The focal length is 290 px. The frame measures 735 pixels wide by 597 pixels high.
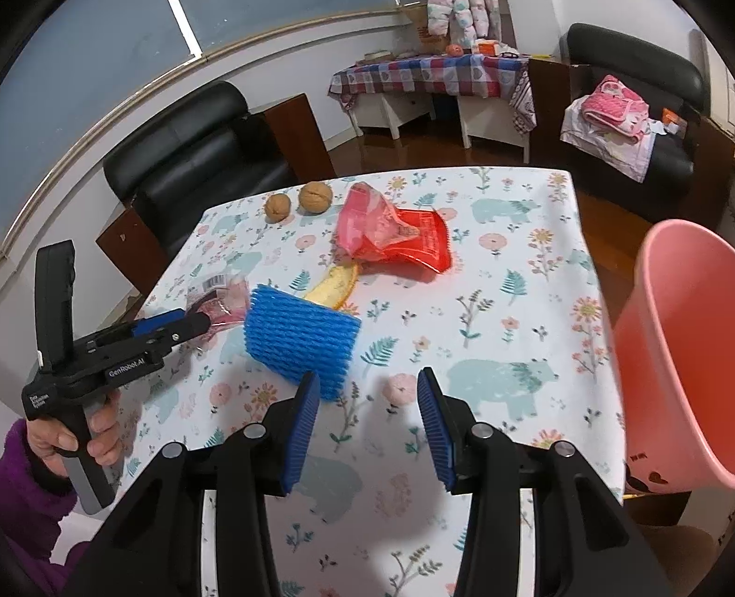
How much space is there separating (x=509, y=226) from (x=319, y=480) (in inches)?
9.39

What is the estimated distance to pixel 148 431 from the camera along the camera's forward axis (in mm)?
183

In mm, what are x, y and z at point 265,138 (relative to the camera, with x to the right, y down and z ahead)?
(-385, -604, 914)

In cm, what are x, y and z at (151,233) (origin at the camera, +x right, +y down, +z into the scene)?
(-70.0, -21.4, 72.4)

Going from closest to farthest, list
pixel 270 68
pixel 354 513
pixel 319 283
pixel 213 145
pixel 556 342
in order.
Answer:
pixel 354 513, pixel 556 342, pixel 319 283, pixel 213 145, pixel 270 68

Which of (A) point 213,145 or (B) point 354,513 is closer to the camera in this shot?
(B) point 354,513

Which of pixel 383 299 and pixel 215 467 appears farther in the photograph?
pixel 383 299

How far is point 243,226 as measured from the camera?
1.153 feet

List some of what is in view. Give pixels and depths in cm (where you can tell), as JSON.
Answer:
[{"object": "pink bin", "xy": [680, 355]}, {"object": "wrapper", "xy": [222, 298], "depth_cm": 22.0}, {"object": "blue sleeve", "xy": [299, 338], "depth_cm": 18.2}, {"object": "red bag", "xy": [395, 233], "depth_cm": 22.6}]

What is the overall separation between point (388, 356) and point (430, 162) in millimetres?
1403

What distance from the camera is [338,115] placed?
1695 mm

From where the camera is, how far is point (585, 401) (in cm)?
11.8

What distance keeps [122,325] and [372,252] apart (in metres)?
0.234

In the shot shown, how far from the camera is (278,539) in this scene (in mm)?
116

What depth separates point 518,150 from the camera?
1.210m

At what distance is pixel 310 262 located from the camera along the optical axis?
26.1cm

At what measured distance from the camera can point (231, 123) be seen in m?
1.070

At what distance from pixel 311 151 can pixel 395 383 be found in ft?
3.400
